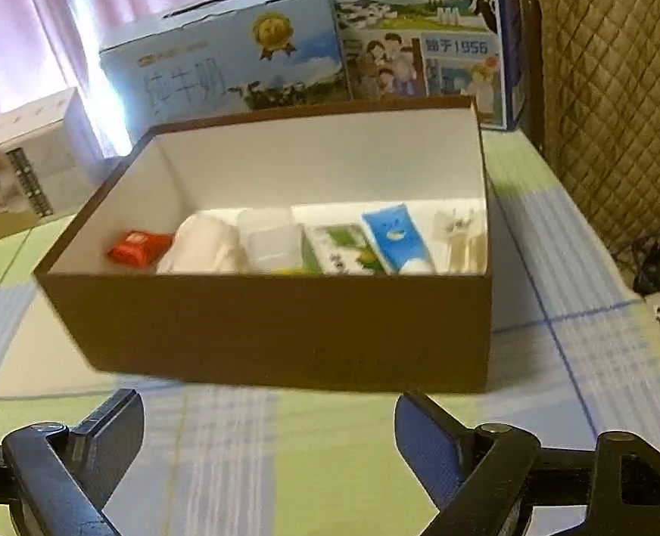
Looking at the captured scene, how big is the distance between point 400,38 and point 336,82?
95 mm

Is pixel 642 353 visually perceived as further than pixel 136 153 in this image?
No

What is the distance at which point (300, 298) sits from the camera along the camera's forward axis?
13.90 inches

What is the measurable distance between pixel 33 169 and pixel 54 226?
0.083 meters

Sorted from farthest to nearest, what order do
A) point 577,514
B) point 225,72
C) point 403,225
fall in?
point 225,72, point 403,225, point 577,514

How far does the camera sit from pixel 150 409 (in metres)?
0.431

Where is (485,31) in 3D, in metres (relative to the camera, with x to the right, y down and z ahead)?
(0.179, -0.262, 0.579)

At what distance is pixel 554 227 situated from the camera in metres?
0.510

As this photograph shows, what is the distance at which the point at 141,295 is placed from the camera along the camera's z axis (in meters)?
0.382

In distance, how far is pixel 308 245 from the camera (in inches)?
19.27

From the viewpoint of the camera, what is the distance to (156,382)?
45.3cm

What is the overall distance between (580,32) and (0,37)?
5.053ft

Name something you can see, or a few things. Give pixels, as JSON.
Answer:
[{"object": "clear plastic container", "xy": [268, 234]}]

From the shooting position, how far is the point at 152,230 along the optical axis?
57.1 cm

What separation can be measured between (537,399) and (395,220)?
239 mm

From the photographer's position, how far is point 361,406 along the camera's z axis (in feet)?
1.322

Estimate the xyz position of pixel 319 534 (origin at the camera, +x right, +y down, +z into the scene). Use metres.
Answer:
(-0.004, 0.167, 0.329)

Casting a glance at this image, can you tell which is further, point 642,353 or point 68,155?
point 68,155
